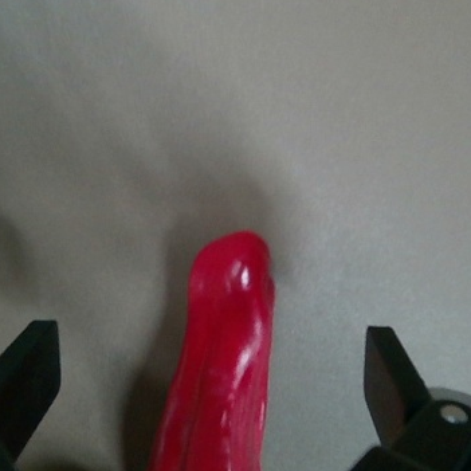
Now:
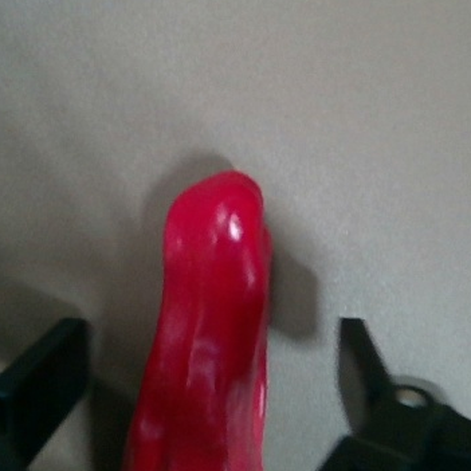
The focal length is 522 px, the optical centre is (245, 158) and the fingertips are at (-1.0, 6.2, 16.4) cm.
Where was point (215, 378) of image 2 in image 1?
[224, 399]
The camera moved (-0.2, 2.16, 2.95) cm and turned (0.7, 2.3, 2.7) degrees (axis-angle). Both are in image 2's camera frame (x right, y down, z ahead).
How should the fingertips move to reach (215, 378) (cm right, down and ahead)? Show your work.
In image 1: (224, 399)
Lens distortion: small
Corrected for the turn = (224, 399) rotated by (-0.7, -2.3, -2.7) degrees = (214, 408)
Parallax in y = 408 - 378 = 30 px
Pixels from centre = 408 - 158 = 250 px
Depth = (focal length * move down - pixels from centre * move ahead) / parallax = (522 * 2.16 - 250 * 2.95) / 30 = (1127.52 - 737.5) / 30 = 390.02 / 30 = 13.0 cm
Right of the camera = (x - centre x) * depth / focal length = (215 - 245) * 13.0 / 522 = -0.7 cm
Down from the camera = (y - centre y) * depth / focal length = (378 - 158) * 13.0 / 522 = 5.5 cm
From the fingertips = (right, down, depth) - fingertips = (-0.7, 5.5, 13.0) - (-1.0, 6.2, 16.4) = (0.3, -0.7, -3.4) cm
Would the fingertips close on that exact spot? maybe
